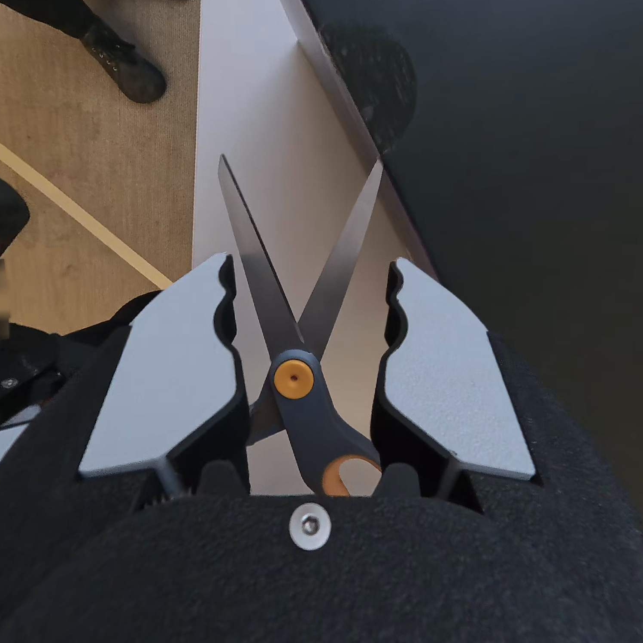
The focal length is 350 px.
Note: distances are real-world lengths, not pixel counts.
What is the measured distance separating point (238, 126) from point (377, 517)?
356 millimetres

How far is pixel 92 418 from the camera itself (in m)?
0.068

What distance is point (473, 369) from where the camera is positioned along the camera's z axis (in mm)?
83

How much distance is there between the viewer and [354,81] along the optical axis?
121mm

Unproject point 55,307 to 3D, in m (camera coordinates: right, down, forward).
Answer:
(-0.963, -0.063, 1.236)

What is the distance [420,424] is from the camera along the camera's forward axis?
7.0 cm

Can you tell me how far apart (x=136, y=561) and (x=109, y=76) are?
4.342 feet

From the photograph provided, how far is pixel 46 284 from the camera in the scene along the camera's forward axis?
3.964 ft

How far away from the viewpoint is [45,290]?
1.217 meters

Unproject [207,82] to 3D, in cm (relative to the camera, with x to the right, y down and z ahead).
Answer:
(-10.9, -23.1, 30.6)

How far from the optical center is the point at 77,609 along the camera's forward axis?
4.4 cm

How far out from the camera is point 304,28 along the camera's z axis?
156 millimetres

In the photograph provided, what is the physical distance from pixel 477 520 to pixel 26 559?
0.209 feet

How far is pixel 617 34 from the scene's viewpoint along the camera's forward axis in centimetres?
10.9

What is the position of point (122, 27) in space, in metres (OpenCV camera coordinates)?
(-0.571, -0.847, 0.895)
